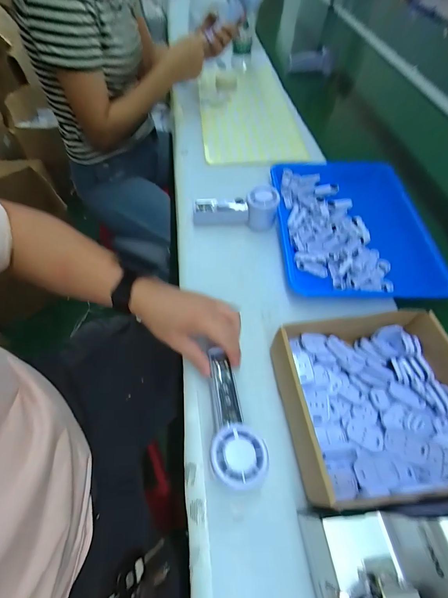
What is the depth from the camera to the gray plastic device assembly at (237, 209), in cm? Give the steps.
Edges: (194, 201), (277, 209)
Physical size parallel to the image plane ≈ 15.2 cm
Size in pixels = √((277 − 194)² + (209 − 201)²) = 83 px
Focal length ≈ 290 px
Distance from the camera = focal length × physical size / size in pixels = 290 × 15.2 / 83 = 53.1 cm
